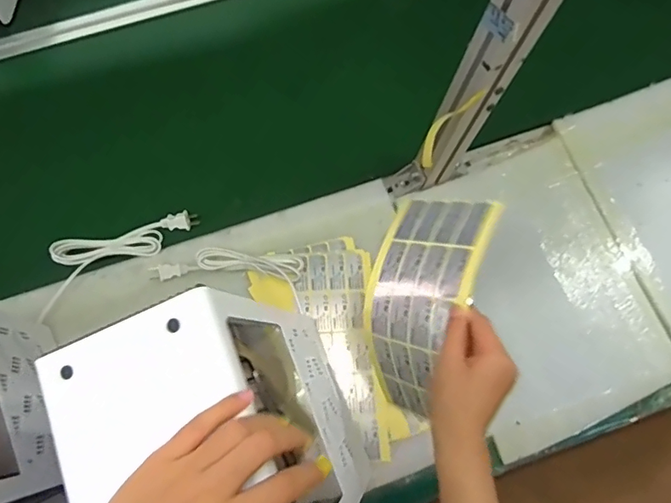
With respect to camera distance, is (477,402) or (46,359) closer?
(46,359)

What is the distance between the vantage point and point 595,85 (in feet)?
2.78

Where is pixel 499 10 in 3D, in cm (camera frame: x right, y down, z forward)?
(14.5, -21.5, 47.4)

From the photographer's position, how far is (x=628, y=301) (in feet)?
2.40

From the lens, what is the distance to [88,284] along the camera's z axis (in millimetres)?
674

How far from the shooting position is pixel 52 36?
2.682ft

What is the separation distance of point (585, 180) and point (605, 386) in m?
0.30

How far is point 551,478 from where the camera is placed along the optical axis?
1.39 m

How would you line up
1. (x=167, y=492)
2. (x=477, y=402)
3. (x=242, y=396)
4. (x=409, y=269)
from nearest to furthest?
(x=167, y=492) < (x=242, y=396) < (x=477, y=402) < (x=409, y=269)

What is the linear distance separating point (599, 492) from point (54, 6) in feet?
5.40

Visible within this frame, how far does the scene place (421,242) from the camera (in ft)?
1.81

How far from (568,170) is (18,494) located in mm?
797

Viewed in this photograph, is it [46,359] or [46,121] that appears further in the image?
[46,121]

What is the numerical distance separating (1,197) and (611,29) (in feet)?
3.33

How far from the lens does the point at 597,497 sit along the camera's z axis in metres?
1.34

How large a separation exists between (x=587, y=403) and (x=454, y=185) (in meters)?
0.34

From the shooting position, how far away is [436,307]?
0.52 meters

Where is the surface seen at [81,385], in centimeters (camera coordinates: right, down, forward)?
(-17.4, 9.1, 33.1)

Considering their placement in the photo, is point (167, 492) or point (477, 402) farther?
point (477, 402)

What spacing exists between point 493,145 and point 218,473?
0.67 metres

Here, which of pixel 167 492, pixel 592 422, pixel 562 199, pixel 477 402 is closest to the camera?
pixel 167 492

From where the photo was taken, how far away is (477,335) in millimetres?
473

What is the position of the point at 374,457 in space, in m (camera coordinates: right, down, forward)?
(0.047, 0.260, 0.635)
